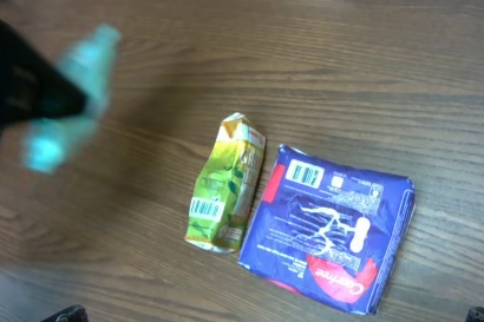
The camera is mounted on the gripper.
> Give your best guess for how wide the green packet near (226, 182) is. I need it in cm. Leave out the unit.
6
> Give an estimate of the overall length of the green packet near (226, 182). I need it in cm. Leave out the unit.
14
> distance camera the green packet near (226, 182)
I need it in cm. Leave out the unit.
38
> Can you estimate how wide the purple packet near (337, 208) actually is in cm? Leave out the unit.
12
> the depth at the purple packet near (337, 208) in cm? Leave out the unit.
33
